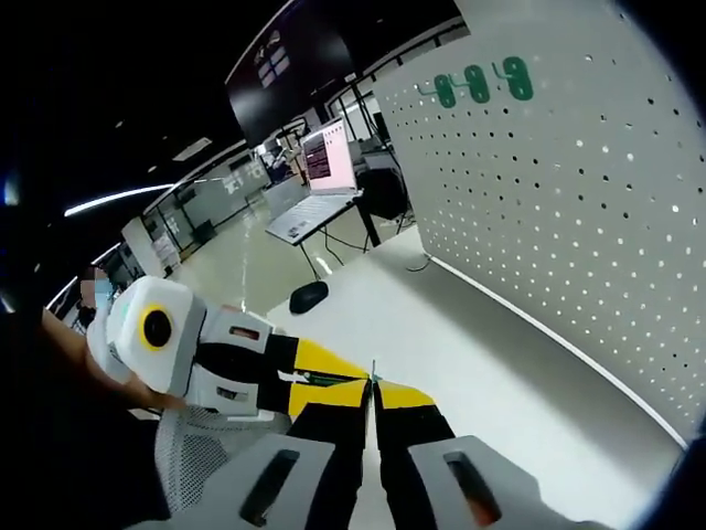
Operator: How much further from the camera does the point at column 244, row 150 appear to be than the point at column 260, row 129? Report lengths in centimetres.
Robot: 461.5 centimetres
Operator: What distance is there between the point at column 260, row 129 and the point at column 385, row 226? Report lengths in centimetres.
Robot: 204.0 centimetres
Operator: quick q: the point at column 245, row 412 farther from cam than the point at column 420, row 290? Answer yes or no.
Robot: no
